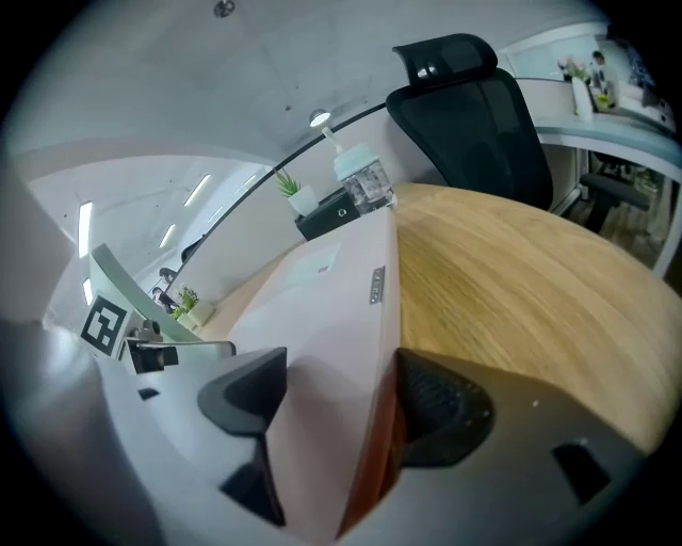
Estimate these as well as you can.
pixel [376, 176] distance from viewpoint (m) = 0.285
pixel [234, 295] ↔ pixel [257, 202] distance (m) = 0.344
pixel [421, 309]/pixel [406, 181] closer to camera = pixel [421, 309]
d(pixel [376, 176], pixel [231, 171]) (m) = 5.438
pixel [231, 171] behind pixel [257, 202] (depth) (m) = 3.245
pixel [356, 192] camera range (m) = 0.320
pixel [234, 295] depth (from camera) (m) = 0.523
